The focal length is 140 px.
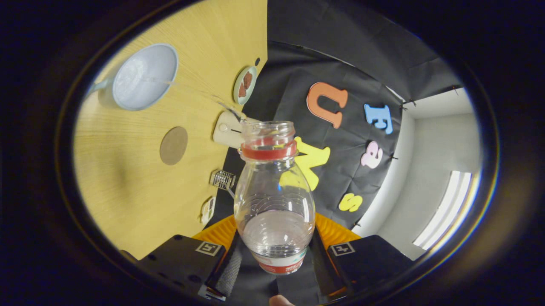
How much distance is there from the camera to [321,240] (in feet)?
0.277

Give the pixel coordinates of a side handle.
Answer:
(99, 86)

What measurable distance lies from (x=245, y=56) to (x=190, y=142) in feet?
1.470

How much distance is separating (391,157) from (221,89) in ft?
4.856

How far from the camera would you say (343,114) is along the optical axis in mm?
879

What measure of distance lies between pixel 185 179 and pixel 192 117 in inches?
8.43

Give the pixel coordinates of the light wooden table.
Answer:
(128, 191)

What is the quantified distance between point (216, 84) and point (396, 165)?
1.758m

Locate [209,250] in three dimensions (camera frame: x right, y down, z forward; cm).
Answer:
(-4.3, 6.8, 6.2)

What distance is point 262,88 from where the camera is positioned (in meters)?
0.747

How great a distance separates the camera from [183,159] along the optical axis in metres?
0.325

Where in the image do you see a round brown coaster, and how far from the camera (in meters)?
(174, 146), 0.266 meters

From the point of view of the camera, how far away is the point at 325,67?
75.9 cm

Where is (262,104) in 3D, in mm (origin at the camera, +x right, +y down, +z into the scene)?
(-84, -362, 765)

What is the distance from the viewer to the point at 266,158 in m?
0.085

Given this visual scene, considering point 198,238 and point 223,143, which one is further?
point 223,143

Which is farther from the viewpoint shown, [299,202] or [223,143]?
[223,143]

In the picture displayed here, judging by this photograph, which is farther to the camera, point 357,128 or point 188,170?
point 357,128

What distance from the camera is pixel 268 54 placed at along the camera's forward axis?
0.696 meters

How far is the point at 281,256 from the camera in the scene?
8.9cm
